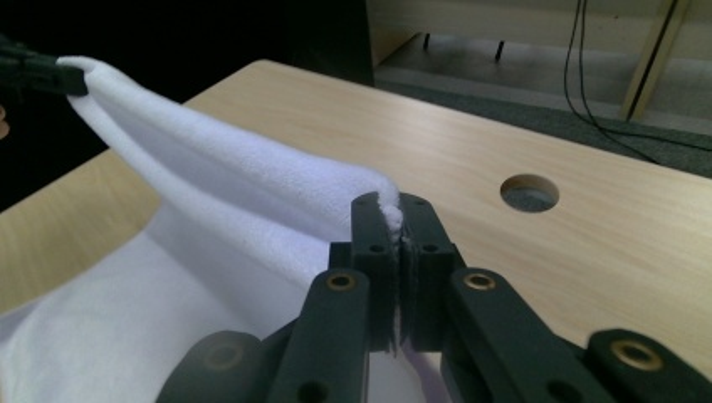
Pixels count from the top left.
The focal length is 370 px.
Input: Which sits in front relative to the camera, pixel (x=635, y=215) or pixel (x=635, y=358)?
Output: pixel (x=635, y=358)
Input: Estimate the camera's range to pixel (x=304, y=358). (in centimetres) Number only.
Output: 5.1
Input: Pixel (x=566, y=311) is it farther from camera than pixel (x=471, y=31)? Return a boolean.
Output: False
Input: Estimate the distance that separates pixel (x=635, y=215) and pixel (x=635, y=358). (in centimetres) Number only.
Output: 30.4
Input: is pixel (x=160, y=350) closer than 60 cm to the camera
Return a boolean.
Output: True
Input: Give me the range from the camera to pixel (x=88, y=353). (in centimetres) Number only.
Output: 31.1
